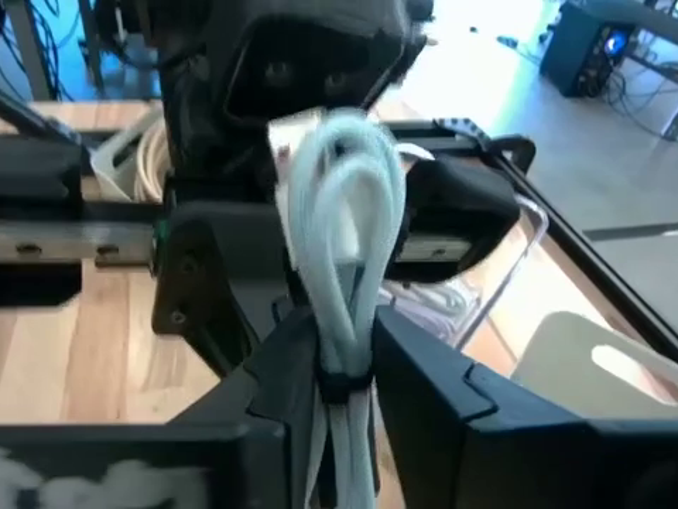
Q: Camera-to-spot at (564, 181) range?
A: From the look of it, the spot at (564, 181) is 2.32 m from the camera.
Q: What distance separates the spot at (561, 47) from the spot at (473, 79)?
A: The distance from the spot at (561, 47) to the spot at (473, 79) is 0.65 m.
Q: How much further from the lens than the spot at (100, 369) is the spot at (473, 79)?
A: The offset in depth of the spot at (473, 79) relative to the spot at (100, 369) is 2.83 m.
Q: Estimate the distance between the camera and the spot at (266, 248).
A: Measured from the camera, the spot at (266, 248) is 0.13 m away.
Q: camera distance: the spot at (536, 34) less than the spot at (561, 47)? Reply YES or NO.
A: NO
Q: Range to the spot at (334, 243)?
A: Along the camera's viewing axis, the spot at (334, 243) is 0.10 m out.
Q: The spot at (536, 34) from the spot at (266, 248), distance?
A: From the spot at (536, 34) to the spot at (266, 248) it is 4.34 m.
